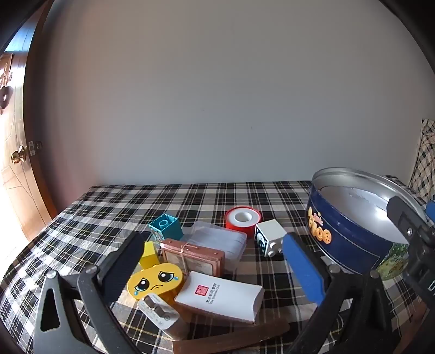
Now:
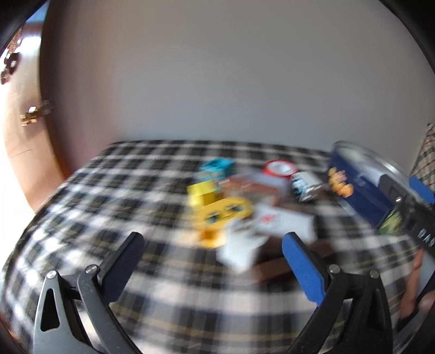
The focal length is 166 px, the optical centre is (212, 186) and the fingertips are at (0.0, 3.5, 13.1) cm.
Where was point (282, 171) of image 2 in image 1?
[245, 221]
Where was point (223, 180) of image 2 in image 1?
[164, 242]
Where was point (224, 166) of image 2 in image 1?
[167, 225]
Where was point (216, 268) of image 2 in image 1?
[150, 334]
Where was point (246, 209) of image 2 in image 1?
[174, 280]
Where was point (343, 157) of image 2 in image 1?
[323, 192]
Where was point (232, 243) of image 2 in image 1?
[149, 318]
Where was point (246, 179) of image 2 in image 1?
[192, 239]
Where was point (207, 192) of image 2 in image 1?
[148, 254]
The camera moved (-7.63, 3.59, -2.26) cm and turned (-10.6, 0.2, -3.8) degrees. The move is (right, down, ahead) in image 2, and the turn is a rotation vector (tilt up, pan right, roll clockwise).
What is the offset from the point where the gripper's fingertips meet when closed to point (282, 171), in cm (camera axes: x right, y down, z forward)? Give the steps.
Same point in image 1: (245, 221)
Lens distortion: too large to triangulate
Depth ≈ 27.2 cm
Right of the camera ≈ 12.3 cm
Down from the camera ≈ -2.6 cm
Offset = (right, down, depth) − fingertips = (12.3, -2.6, 27.2) − (0.0, 3.5, 13.1) = (12.3, -6.1, 14.1) cm
Is that point where the fingertips would close? no
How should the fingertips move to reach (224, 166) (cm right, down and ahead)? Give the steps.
Same point in image 1: (167, 225)
Lens distortion: small
Without the rotation = (167, 225) rotated by (10.6, -0.2, 3.8) degrees = (166, 191)
Parallax in x = 166 − 224 = -58 px
Pixels from centre = 166 − 212 = -46 px
Depth = (focal length × move right − pixels from centre × move ahead) / parallax = (166 × (-7.63) − (-46) × (-2.26)) / (-58) = (-1266.58 − 103.96) / (-58) = -1370.54 / (-58) = 23.6 cm
Right of the camera = (x − centre x) × depth / focal length = (224 − 212) × 23.6 / 166 = 1.7 cm
Down from the camera = (y − centre y) × depth / focal length = (166 − 186) × 23.6 / 166 = -2.8 cm
Offset = (right, down, depth) − fingertips = (1.7, -2.8, 23.6) − (0.0, 3.5, 13.1) = (1.7, -6.3, 10.5) cm
Is that point where the fingertips would close? no
